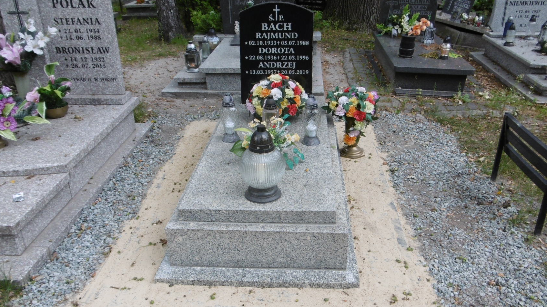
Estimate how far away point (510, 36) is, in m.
5.617
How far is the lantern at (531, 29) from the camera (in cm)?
602.2
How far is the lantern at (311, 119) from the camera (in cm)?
293.8
